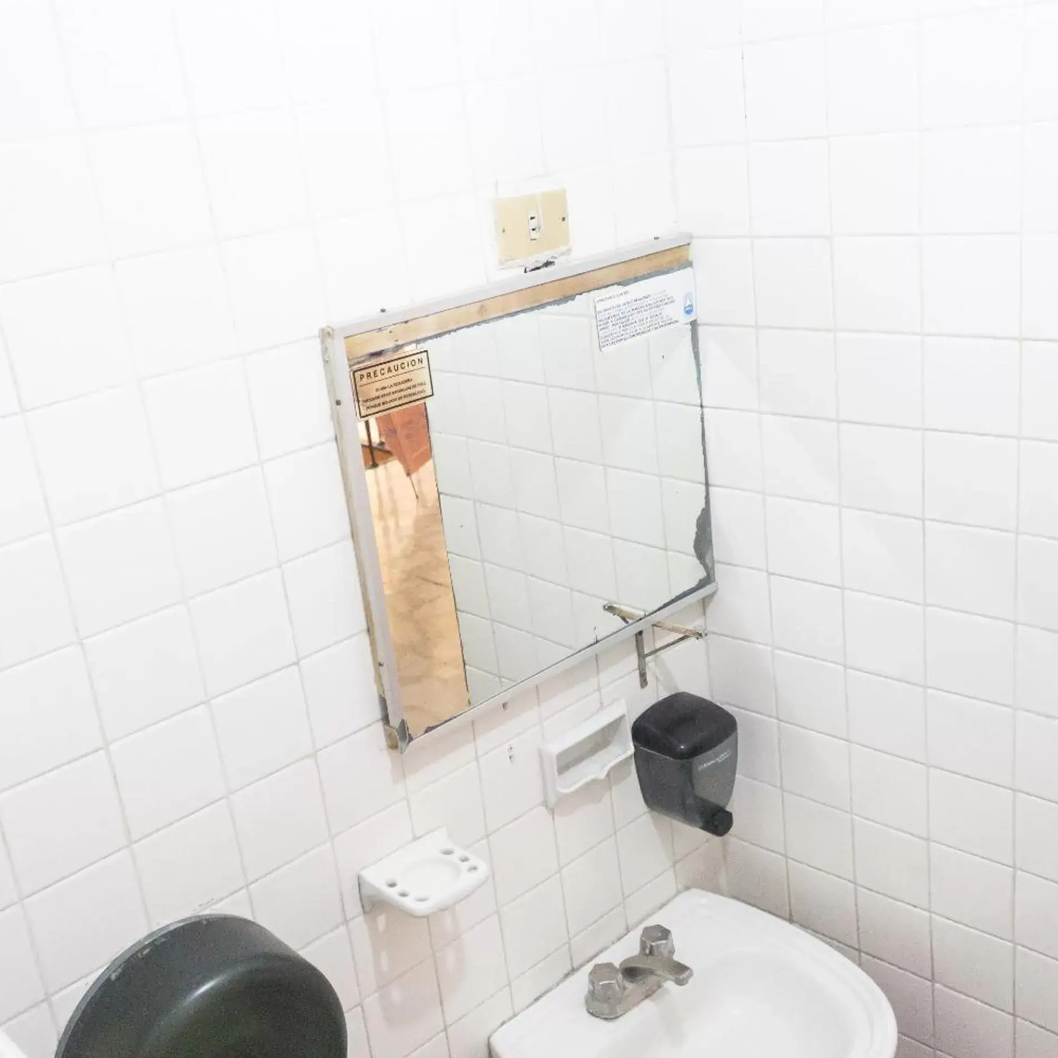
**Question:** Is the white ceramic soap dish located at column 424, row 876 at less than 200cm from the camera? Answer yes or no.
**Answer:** yes

